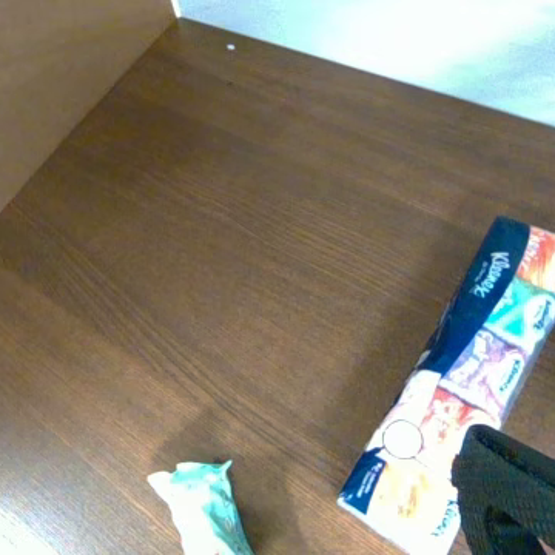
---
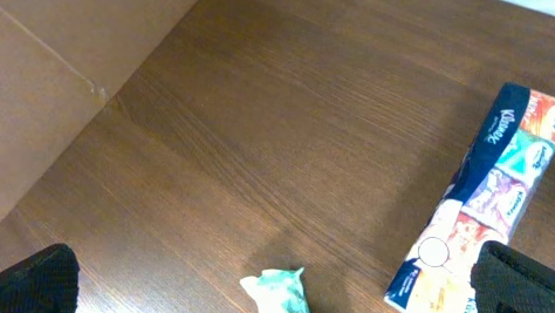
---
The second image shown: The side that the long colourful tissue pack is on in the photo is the right.
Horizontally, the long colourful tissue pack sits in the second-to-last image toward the right.
